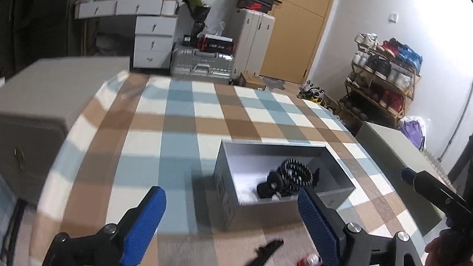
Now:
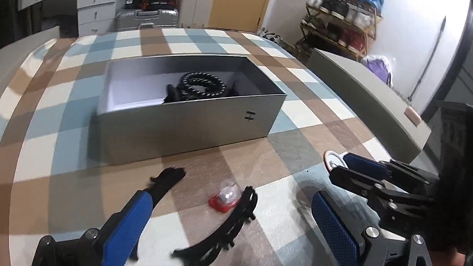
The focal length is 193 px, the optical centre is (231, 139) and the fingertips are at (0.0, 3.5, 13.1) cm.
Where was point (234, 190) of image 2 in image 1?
[315, 256]
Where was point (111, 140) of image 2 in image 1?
[237, 219]
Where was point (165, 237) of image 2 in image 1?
out of view
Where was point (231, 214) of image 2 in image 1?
out of view
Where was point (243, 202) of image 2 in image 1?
[321, 264]
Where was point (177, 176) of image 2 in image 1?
[277, 245]
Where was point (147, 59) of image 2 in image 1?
[252, 143]
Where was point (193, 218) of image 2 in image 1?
out of view
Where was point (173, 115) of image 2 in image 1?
[288, 207]
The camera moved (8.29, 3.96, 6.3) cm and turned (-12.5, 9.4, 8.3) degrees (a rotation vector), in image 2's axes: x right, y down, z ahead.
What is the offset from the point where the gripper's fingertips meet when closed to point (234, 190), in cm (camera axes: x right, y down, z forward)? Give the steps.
In image 1: (315, 256)
Lens distortion: too large to triangulate
Depth by eye ~ 16.2 cm
Right of the camera = (x - centre x) * depth / focal length = (234 - 231) * 16.2 / 193 = 0.3 cm
Down from the camera = (y - centre y) * depth / focal length = (190 - 139) * 16.2 / 193 = 4.3 cm
Offset = (right, down, depth) - fingertips = (0.3, 4.3, 16.2) - (0.0, 3.5, 13.1) = (0.3, 0.8, 3.1) cm
Is that point where the fingertips would close? no
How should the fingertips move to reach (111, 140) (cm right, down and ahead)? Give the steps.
In image 1: (237, 219)
Lens distortion: too large to triangulate
Depth by eye ~ 13.9 cm
Right of the camera ~ -10.1 cm
Down from the camera ~ 0.1 cm
Offset = (right, down, depth) - fingertips = (-10.1, 0.1, 13.9) - (0.0, 3.5, 13.1) = (-10.1, -3.4, 0.8) cm
Is that point where the fingertips would close? no
